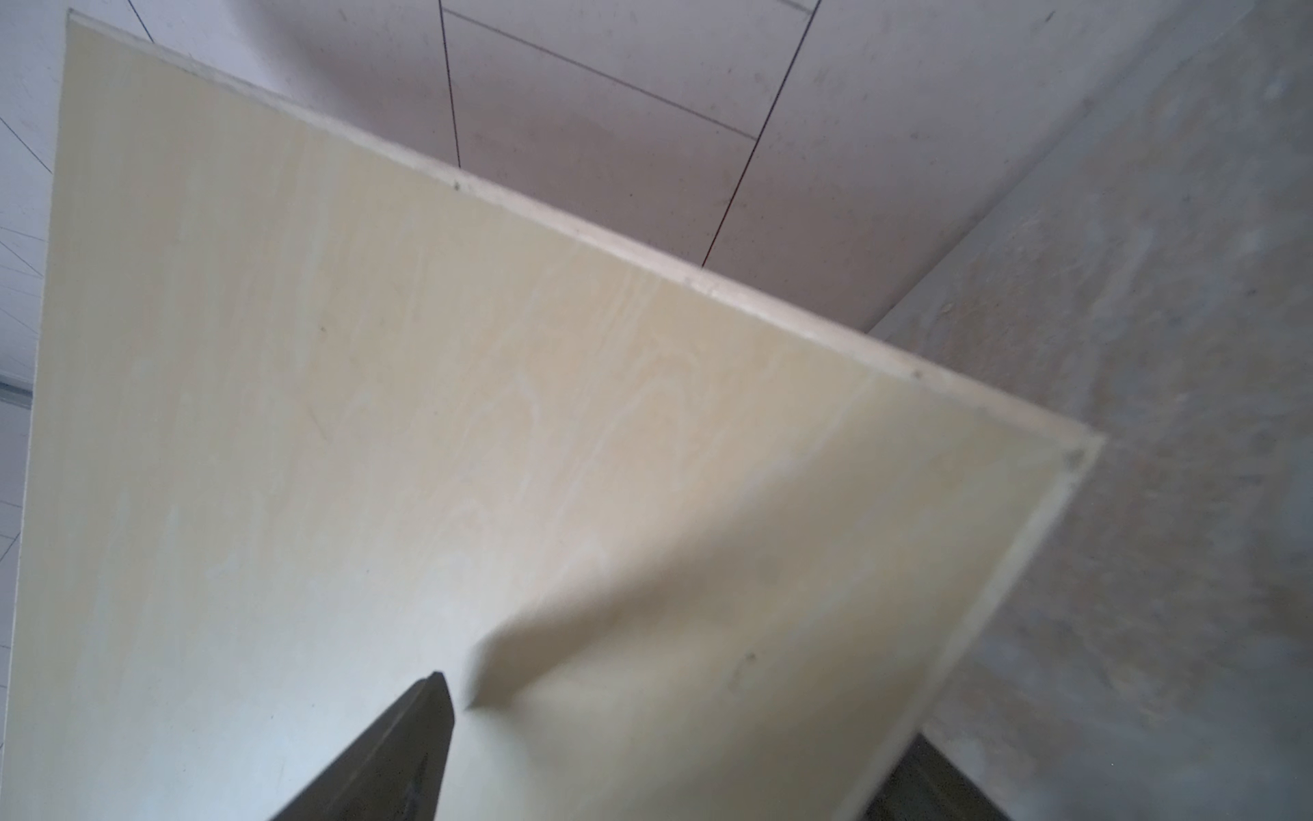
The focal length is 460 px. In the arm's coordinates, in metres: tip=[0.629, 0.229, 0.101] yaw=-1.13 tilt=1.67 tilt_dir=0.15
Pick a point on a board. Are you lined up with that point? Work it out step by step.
Board: pixel (417, 434)
Going straight down, the gripper lands at: (640, 694)
Error right in the image ≈ 0.033 m, after correcting for the viewing angle (in raw pixels, the point is left of the landing spot)
Error up in the image ≈ 0.003 m
Image right, in the arm's axes = (cos(yaw), sin(yaw)) = (cos(-1.13), sin(-1.13)) = (0.427, -0.904)
Image up, in the arm's axes = (-sin(yaw), cos(yaw)) = (0.904, 0.427)
Move = error right * image right + error up * image up = 0.033 * (0.427, -0.904) + 0.003 * (0.904, 0.427) = (0.017, -0.029) m
Goal = tip + move = (0.629, 0.229) + (0.017, -0.029) = (0.646, 0.200) m
Length of the move = sqrt(0.017^2 + (-0.029)^2) = 0.034 m
Lined up (within 0.02 m)? 0.034 >= 0.02, so no
